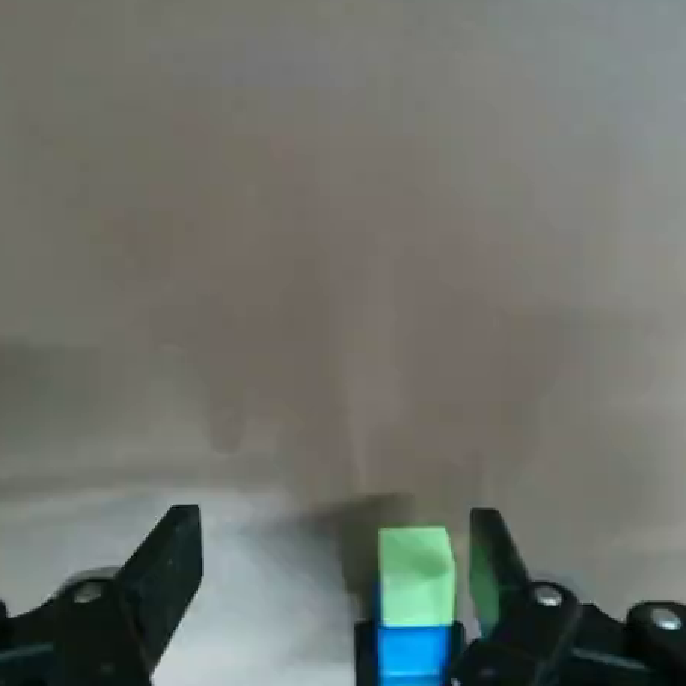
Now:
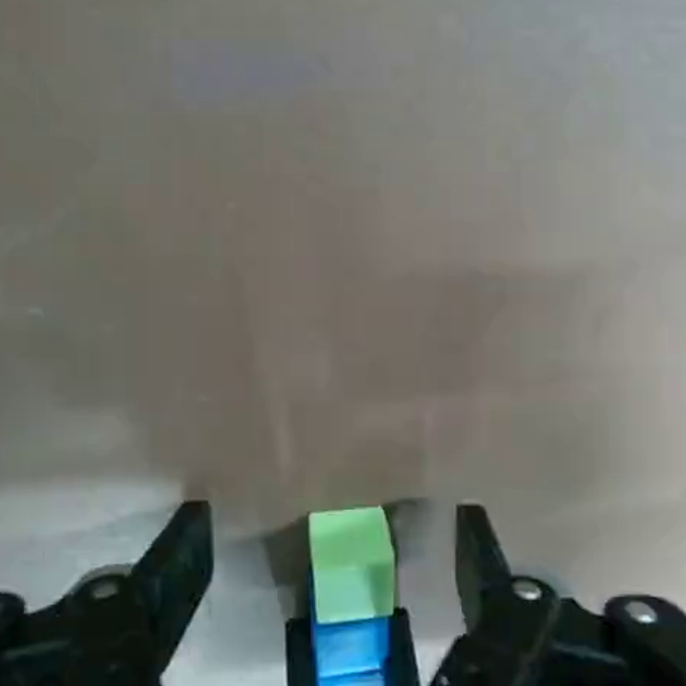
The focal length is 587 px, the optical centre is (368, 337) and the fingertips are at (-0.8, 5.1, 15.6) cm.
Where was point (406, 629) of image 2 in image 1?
[462, 640]
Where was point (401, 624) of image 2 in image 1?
[458, 636]
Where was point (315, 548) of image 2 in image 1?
[383, 559]
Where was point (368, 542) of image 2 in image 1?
[431, 557]
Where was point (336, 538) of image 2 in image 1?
[402, 552]
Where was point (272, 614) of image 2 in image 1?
[341, 617]
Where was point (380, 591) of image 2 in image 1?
[440, 603]
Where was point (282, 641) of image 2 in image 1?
[351, 642]
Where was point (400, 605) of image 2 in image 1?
[457, 618]
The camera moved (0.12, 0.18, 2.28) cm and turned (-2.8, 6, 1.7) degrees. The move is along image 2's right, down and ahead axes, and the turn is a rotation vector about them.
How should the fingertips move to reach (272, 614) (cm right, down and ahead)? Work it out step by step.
Match in image 1: (341, 617)
Lens distortion: small
Without the rotation = (341, 617) rotated by (2.8, -6, -1.7) degrees = (288, 587)
Parallax in y = 587 − 614 = -27 px
Pixels from centre = 587 − 337 = 250 px
Depth = (focal length × move down − pixels from centre × move ahead) / parallax = (587 × 0.18 − 250 × 2.28) / (-27) = (105.66 − 570) / (-27) = -464.34 / (-27) = 17.2 cm
Right of the camera = (x − centre x) × depth / focal length = (272 − 368) × 17.2 / 587 = -2.8 cm
Down from the camera = (y − centre y) × depth / focal length = (614 − 337) × 17.2 / 587 = 8.1 cm
From the fingertips = (right, down, depth) − fingertips = (-2.8, 8.1, 17.2) − (-0.8, 5.1, 15.6) = (-2.0, 3.0, 1.6) cm
If I closed now, would that point be between the fingertips? no
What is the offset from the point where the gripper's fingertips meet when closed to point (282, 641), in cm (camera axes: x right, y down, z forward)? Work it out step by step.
Match in image 1: (351, 642)
Lens distortion: small
Without the rotation = (351, 642) rotated by (2.8, -6, -1.7) degrees = (299, 610)
Parallax in y = 610 − 641 = -31 px
Pixels from centre = 610 − 337 = 273 px
Depth = (focal length × move down − pixels from centre × move ahead) / parallax = (587 × 0.18 − 273 × 2.28) / (-31) = (105.66 − 622.44) / (-31) = -516.78 / (-31) = 16.7 cm
Right of the camera = (x − centre x) × depth / focal length = (282 − 368) × 16.7 / 587 = -2.4 cm
Down from the camera = (y − centre y) × depth / focal length = (641 − 337) × 16.7 / 587 = 8.6 cm
From the fingertips = (right, down, depth) − fingertips = (-2.4, 8.6, 16.7) − (-0.8, 5.1, 15.6) = (-1.6, 3.5, 1.1) cm
If I closed now, would that point be between the fingertips? no
